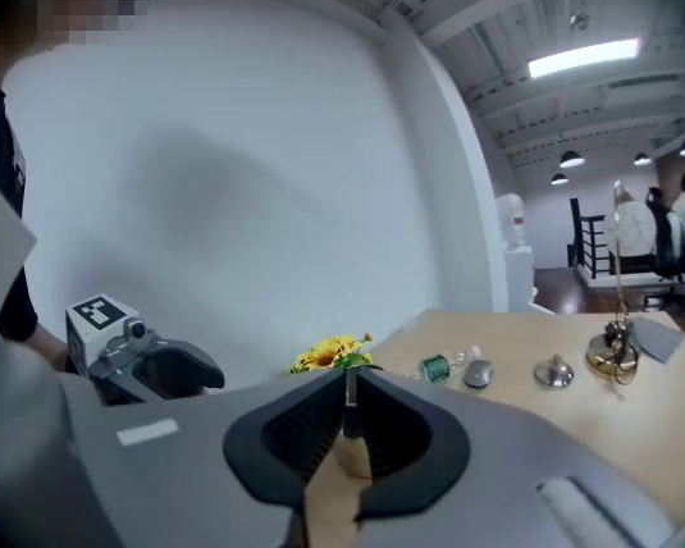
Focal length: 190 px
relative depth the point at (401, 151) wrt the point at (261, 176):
388 mm
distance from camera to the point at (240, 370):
433 mm
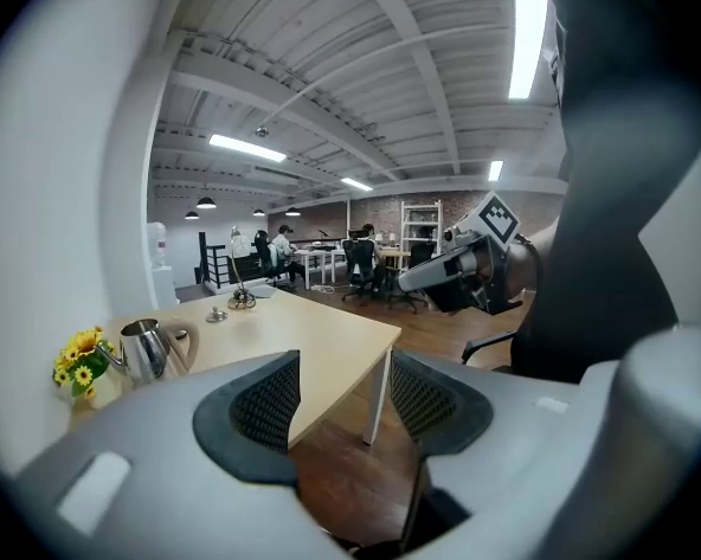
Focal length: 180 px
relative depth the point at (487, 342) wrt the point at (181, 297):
-2212 mm
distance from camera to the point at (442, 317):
2424 mm
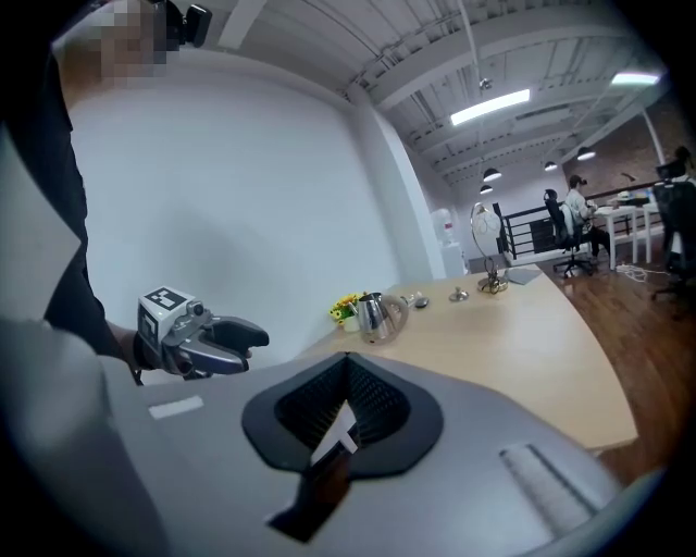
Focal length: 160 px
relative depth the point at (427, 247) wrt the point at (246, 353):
1192 mm
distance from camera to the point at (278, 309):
670 mm
